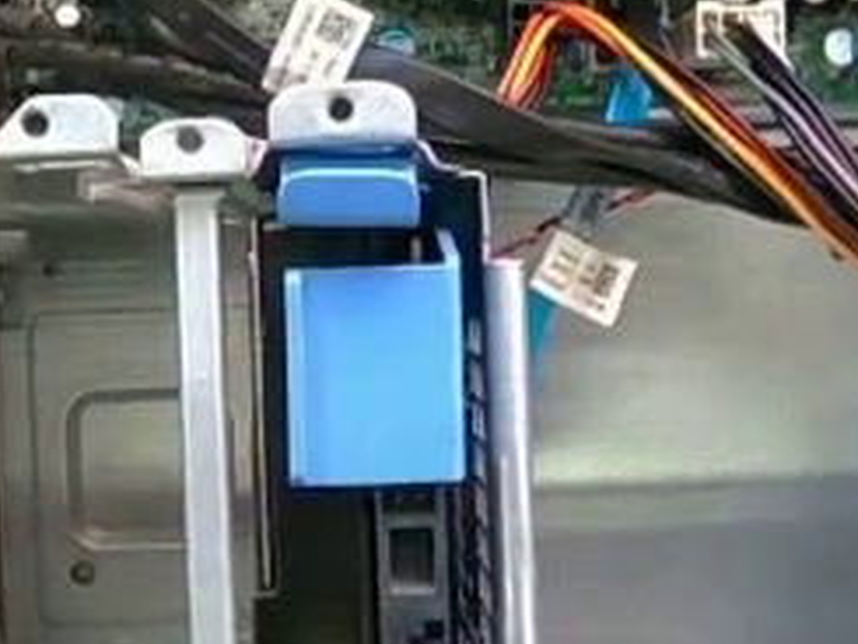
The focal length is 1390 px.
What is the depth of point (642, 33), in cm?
27.3
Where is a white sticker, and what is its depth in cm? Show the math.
Pixel: (579, 278)
Opposite edges: (539, 258), (625, 297)
Span in pixels = √((625 − 539)² + (297 − 258)²) = 94 px
Physical span ≈ 1.8 cm
Distance = focal length × physical span ÷ span in pixels = 1390 × 1.8 ÷ 94 = 26.6 cm
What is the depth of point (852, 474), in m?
0.324
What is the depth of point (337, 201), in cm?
16.2
